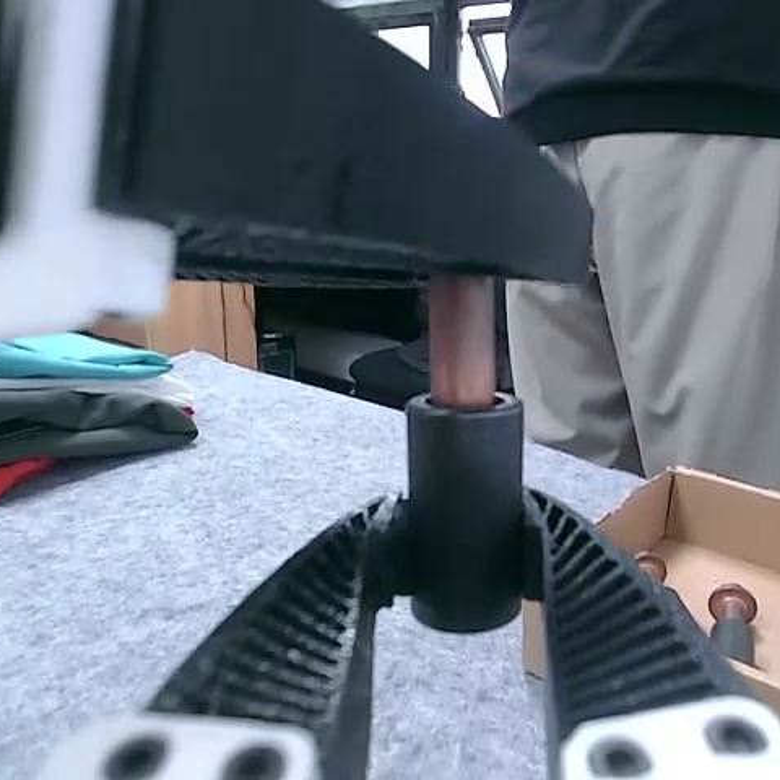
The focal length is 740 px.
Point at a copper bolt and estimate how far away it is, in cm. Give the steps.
Position in the image: (730, 602)
Opposite edges: (709, 603), (756, 603)
Size in the image = 756 − 709 = 47 px
Physical size ≈ 2.0 cm
Depth = focal length × physical size ÷ size in the image = 740 × 2.0 ÷ 47 = 31.5 cm
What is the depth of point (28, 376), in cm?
46.6
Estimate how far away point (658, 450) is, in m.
0.681
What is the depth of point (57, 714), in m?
0.262
